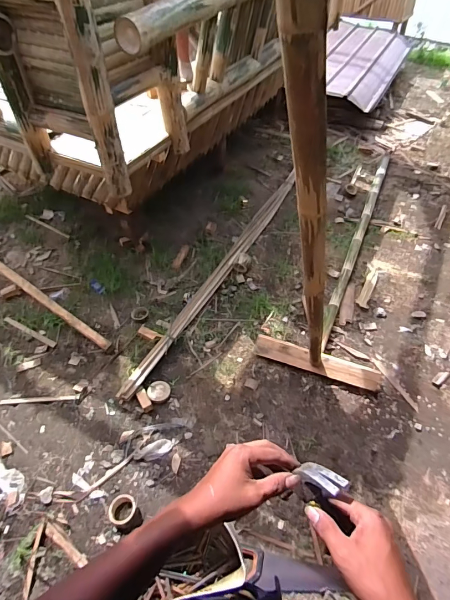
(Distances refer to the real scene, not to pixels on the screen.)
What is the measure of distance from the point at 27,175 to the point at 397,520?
9.239ft

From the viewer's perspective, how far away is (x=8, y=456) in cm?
159.5

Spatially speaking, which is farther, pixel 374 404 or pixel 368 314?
pixel 368 314

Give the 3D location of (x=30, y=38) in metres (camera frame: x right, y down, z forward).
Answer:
(-0.688, -0.923, 1.267)

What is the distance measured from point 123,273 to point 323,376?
1.368m

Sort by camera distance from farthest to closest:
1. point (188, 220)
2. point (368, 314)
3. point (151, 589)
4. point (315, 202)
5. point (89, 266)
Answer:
1. point (188, 220)
2. point (89, 266)
3. point (368, 314)
4. point (315, 202)
5. point (151, 589)

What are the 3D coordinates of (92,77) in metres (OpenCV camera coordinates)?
(-0.441, -0.743, 1.198)

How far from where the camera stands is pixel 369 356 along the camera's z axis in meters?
1.842

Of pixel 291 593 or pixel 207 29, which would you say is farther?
pixel 207 29

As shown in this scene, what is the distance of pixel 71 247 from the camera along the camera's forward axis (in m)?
2.432

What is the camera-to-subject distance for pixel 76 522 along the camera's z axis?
1381 mm

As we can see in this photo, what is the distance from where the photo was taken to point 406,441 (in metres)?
1.550

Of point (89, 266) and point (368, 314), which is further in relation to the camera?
point (89, 266)

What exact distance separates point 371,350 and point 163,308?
1.163 meters

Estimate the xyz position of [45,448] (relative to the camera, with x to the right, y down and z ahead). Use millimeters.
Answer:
(-808, 671, 1617)

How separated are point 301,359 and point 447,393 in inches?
27.32

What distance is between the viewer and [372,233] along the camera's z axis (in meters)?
2.545

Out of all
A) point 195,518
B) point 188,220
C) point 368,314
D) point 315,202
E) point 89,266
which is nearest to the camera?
point 195,518

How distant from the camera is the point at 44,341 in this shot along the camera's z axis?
1.979 meters

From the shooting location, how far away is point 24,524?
4.578ft

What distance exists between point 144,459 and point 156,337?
0.624 meters

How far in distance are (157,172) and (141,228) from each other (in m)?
0.386

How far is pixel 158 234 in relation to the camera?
2499 millimetres
